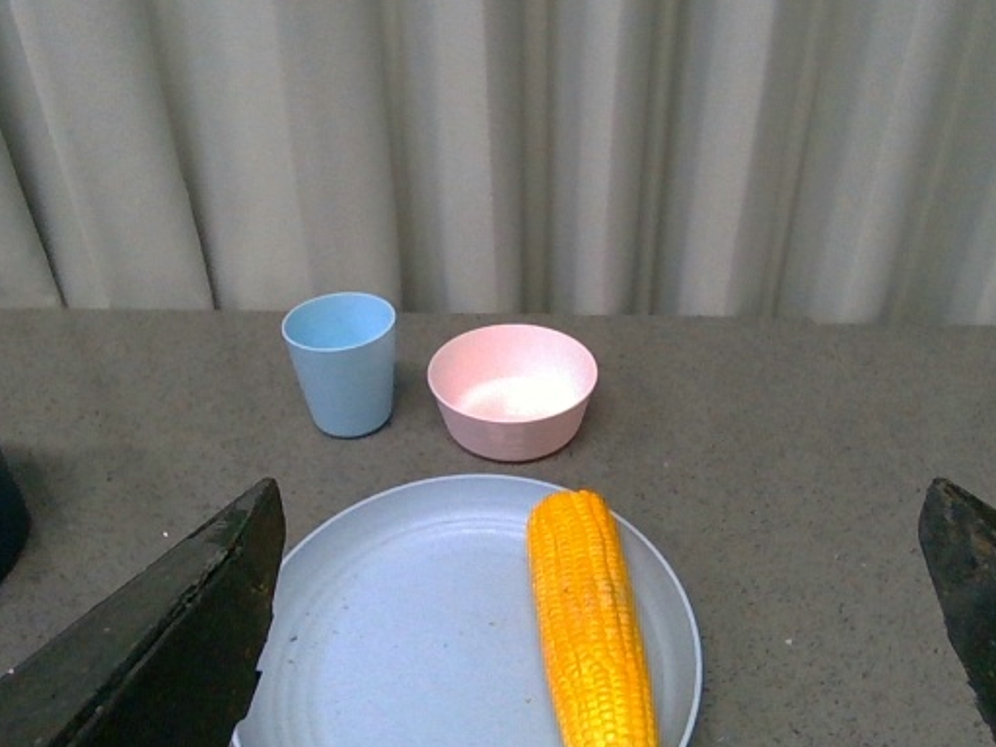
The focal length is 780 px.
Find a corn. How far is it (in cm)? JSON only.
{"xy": [582, 586], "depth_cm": 36.9}
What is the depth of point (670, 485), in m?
0.50
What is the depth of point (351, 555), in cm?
43.5
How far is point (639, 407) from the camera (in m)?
0.58
